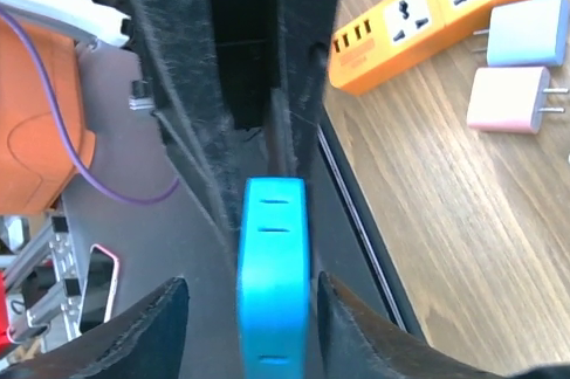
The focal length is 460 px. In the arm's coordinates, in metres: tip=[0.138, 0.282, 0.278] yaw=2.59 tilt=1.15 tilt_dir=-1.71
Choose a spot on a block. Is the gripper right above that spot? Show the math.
Block: at (274, 291)
Going straight down, the gripper lands at: (493, 277)
Error right in the picture ≈ 0.029 m, after correcting for the viewing angle (in raw pixels, the point is left of the landing spot)
Error up in the picture ≈ -0.002 m
Picture right, in the arm's axes = (cos(yaw), sin(yaw)) = (cos(2.59), sin(2.59)) = (-0.852, 0.524)
Picture up, in the arm's axes = (-sin(yaw), cos(yaw)) = (-0.524, -0.852)
Move = error right × picture right + error up × picture up = 0.029 × (-0.852, 0.524) + (-0.002) × (-0.524, -0.852) = (-0.024, 0.017) m
New position = tip + move = (0.138, 0.282) + (-0.024, 0.017) = (0.114, 0.299) m
Distance to move = √((-0.024)² + 0.017²) = 0.029 m
Lined up (within 0.02 m)? 0.029 ≥ 0.02, so no
